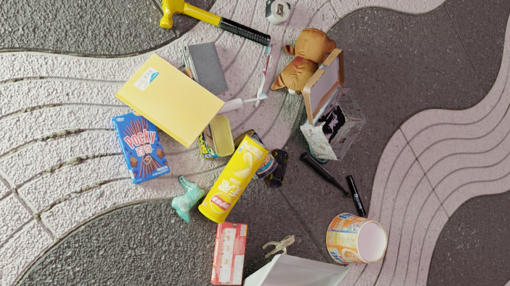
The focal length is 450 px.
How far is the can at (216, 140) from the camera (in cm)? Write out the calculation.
Opposite edges: (215, 116), (223, 156)
True size parallel to the image plane ≈ 9.9 cm
Size in the image = √((223 - 215)² + (156 - 116)²) = 41 px
Depth = focal length · true size / size in the image = 450 · 9.9 / 41 = 108.7 cm
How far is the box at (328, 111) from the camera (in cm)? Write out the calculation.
Opposite edges: (340, 48), (320, 159)
True size parallel to the image plane ≈ 30.0 cm
Size in the image = √((340 - 320)² + (159 - 48)²) = 113 px
Depth = focal length · true size / size in the image = 450 · 30.0 / 113 = 119.5 cm
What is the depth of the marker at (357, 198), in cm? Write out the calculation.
Opposite edges: (348, 175), (363, 217)
True size parallel to the image plane ≈ 13.4 cm
Size in the image = √((363 - 348)² + (217 - 175)²) = 45 px
Depth = focal length · true size / size in the image = 450 · 13.4 / 45 = 134.0 cm
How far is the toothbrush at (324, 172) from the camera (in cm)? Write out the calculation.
Opposite edges: (302, 153), (349, 197)
True size parallel to the image plane ≈ 18.8 cm
Size in the image = √((349 - 302)² + (197 - 153)²) = 64 px
Depth = focal length · true size / size in the image = 450 · 18.8 / 64 = 132.2 cm
